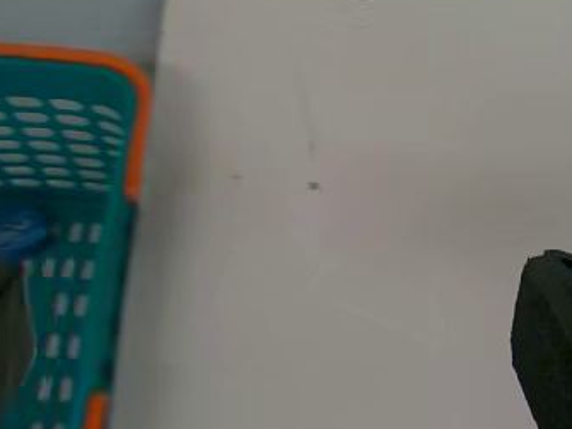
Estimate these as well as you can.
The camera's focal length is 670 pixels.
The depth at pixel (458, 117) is 52.6 cm.
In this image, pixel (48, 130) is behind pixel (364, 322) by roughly 10.7 cm.
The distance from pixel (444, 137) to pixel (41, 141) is 33.4 cm.
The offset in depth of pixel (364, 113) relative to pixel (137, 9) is -12.5 cm.
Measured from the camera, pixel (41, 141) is 56.9 cm away.
